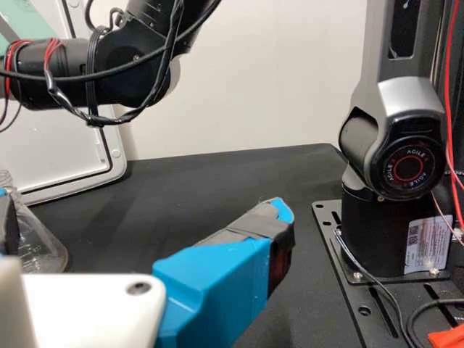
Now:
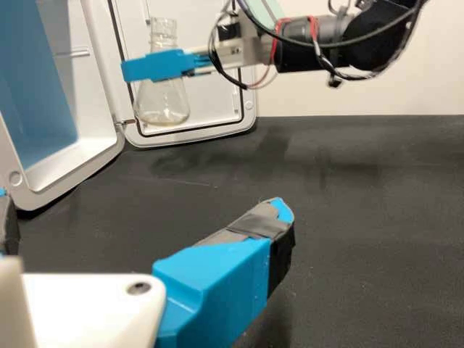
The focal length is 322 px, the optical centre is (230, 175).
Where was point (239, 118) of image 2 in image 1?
[108, 167]
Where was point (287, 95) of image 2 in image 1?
[161, 137]
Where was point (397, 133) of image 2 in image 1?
[259, 168]
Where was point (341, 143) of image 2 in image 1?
[208, 184]
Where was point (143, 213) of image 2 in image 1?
out of view
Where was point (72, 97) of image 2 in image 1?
out of view
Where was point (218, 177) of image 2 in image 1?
[70, 243]
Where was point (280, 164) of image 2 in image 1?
[143, 217]
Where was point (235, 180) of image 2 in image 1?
[89, 245]
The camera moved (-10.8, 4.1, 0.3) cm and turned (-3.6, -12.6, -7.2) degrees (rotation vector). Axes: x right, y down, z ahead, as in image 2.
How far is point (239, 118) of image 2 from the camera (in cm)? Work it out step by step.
In image 1: (108, 167)
Lens distortion: small
Corrected for the turn = (108, 167) rotated by (3.6, 12.6, 7.2) degrees = (186, 137)
Disparity in x = 186 − 239 = -53 px
Pixels from centre = 186 − 230 = -44 px
Depth = (focal length × move right − pixels from centre × move ahead) / disparity = (322 × (-10.8) − (-44) × 0.3) / (-53) = (-3477.6 − (-13.2)) / (-53) = -3464.4 / (-53) = 65.4 cm
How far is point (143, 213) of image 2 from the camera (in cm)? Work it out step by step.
In image 1: out of view, so can't triangulate
Depth ≈ 42.1 cm
